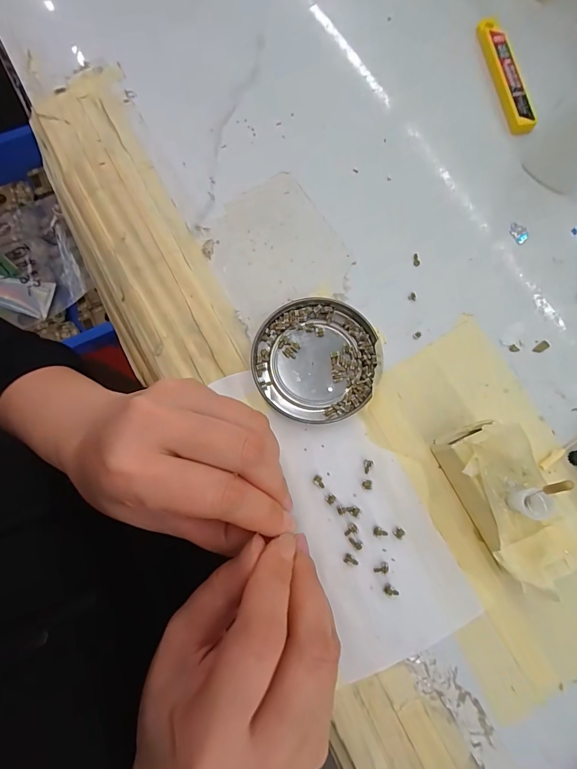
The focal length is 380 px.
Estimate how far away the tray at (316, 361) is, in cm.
24.1
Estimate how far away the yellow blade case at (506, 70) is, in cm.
28.5
